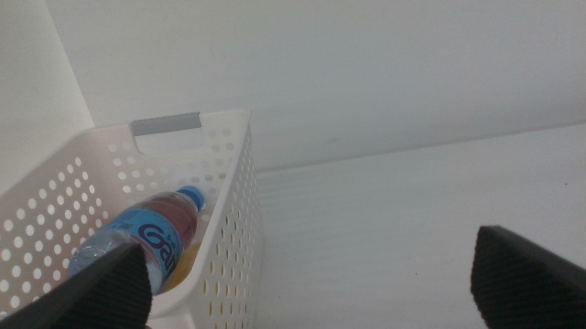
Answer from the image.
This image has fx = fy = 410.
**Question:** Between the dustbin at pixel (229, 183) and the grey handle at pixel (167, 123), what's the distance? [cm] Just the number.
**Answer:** 18.8

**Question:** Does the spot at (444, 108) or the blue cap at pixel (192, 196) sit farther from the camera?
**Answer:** spot at (444, 108)

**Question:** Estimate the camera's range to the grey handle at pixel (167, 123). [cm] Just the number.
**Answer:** 42.7

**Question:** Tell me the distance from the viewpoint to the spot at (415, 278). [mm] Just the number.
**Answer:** 360

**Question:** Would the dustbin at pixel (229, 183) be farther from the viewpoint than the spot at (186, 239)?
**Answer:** No

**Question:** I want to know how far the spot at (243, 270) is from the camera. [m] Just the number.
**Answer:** 0.305

